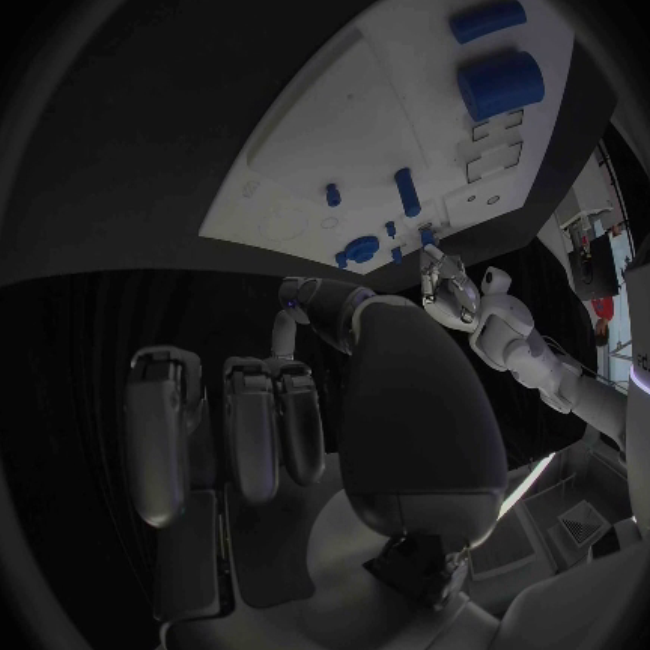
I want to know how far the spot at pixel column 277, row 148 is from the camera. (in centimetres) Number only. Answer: 12.6
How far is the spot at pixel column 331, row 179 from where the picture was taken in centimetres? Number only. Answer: 17.1
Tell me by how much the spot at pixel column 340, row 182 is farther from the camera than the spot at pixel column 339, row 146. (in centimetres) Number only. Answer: 3.9
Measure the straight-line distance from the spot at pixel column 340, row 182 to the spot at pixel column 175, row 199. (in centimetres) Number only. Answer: 16.4
